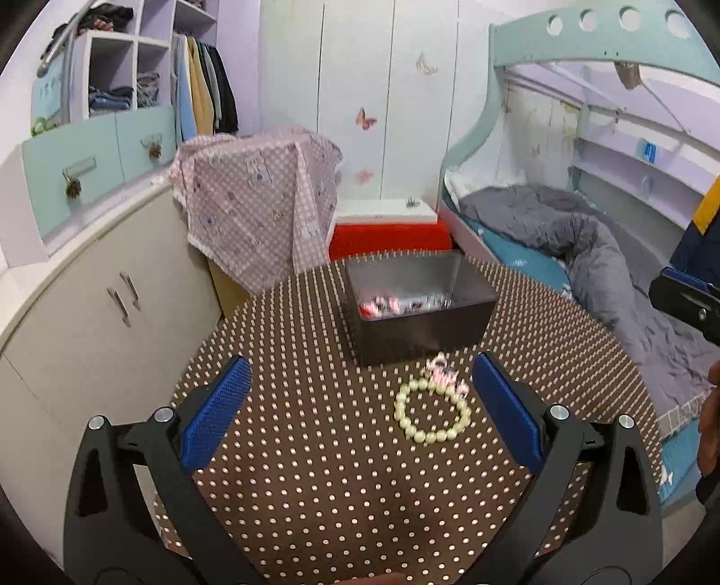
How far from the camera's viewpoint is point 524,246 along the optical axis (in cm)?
111.2

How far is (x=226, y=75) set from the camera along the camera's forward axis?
3.325 ft

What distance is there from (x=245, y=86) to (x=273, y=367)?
1.539 meters

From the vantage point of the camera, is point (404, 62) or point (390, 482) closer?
point (390, 482)

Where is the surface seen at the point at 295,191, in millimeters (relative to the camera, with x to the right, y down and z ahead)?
(-218, -292, 879)

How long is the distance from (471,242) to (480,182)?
1.807ft

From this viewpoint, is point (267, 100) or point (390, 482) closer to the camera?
point (390, 482)

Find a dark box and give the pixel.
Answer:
(423, 310)

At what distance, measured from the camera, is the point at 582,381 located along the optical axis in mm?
227

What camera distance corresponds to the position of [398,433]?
203mm

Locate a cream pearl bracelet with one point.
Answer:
(431, 416)

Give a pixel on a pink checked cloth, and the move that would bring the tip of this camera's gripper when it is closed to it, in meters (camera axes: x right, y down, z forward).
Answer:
[261, 202], offset (-0.347, -0.298, 0.767)

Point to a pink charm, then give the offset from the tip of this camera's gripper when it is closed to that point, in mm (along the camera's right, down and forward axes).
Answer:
[443,375], offset (80, 59, 119)

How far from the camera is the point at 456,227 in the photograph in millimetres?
1476

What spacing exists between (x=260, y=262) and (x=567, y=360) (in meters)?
0.986

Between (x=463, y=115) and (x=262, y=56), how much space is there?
1.244m

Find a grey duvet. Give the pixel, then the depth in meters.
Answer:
(585, 251), 0.834 meters

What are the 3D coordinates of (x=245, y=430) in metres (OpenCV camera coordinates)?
(-0.099, 0.130, 0.196)

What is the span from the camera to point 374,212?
1.484m

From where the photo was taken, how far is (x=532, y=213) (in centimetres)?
117.8

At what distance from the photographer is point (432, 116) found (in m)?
1.419

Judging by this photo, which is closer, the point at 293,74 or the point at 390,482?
the point at 390,482

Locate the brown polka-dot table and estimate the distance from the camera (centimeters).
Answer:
[314,450], 18.8 centimeters
